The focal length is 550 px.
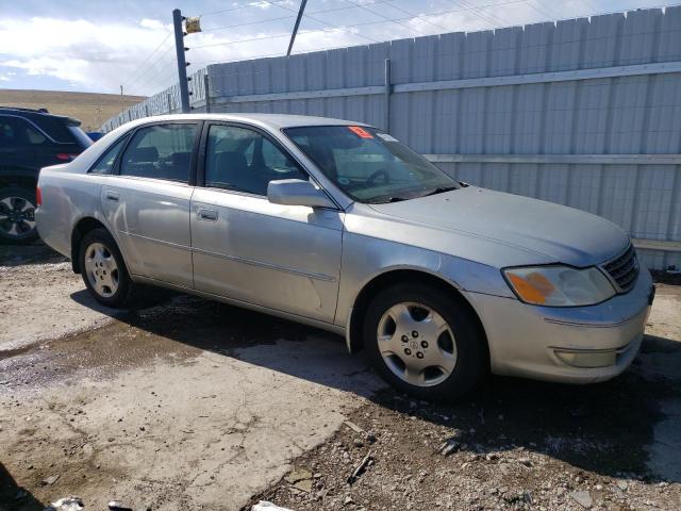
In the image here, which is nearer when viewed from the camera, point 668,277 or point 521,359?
point 521,359

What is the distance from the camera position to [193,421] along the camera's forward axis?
10.00 ft

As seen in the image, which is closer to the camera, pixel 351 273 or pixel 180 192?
pixel 351 273

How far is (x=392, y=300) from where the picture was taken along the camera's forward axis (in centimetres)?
317

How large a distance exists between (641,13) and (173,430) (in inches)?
234

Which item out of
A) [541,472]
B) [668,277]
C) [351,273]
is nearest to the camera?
[541,472]

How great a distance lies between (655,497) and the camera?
8.00 ft

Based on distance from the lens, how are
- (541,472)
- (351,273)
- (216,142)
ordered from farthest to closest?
(216,142) > (351,273) > (541,472)

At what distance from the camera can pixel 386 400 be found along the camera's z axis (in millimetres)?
3270

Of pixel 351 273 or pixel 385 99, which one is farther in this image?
pixel 385 99

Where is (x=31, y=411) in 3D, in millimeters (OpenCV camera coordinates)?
(-1775, 895, 3166)

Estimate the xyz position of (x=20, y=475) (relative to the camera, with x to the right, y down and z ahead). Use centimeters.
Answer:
(-150, 103, 259)

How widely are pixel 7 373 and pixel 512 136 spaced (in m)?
5.66

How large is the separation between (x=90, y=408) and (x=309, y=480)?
146 centimetres

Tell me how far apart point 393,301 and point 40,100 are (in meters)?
89.3

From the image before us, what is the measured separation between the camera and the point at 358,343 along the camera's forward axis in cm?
346

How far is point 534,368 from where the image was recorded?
9.45ft

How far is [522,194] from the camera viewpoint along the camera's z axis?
21.9 ft

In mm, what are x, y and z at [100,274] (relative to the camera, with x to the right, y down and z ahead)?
(-2097, 163, 4820)

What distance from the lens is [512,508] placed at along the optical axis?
238 centimetres

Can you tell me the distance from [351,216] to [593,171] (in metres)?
4.09

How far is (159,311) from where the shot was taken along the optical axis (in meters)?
4.89

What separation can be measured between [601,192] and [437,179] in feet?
9.81
